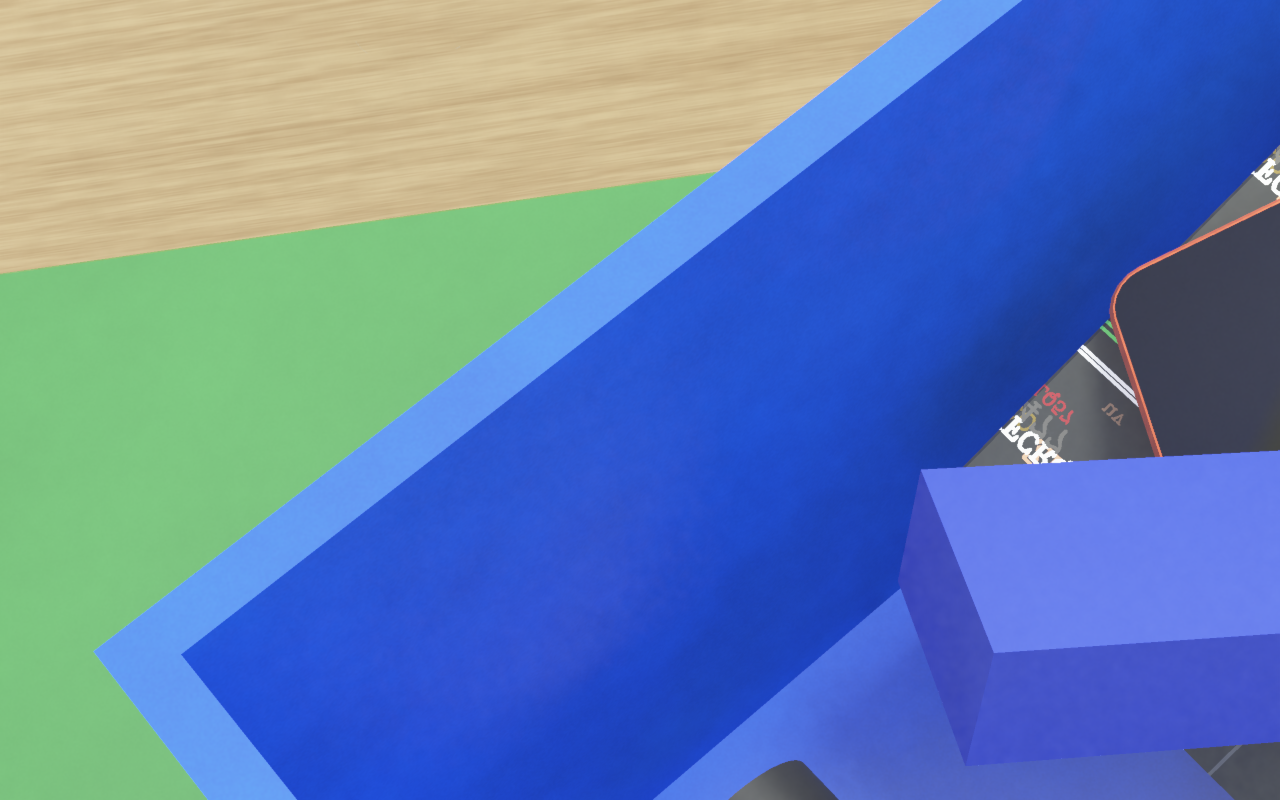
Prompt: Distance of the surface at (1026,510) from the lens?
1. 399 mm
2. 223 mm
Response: 1. 399 mm

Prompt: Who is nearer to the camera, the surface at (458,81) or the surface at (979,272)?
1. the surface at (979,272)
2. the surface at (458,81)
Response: 1. the surface at (979,272)

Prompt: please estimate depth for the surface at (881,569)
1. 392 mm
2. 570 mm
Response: 2. 570 mm

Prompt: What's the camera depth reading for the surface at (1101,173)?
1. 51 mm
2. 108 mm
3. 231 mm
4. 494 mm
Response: 4. 494 mm

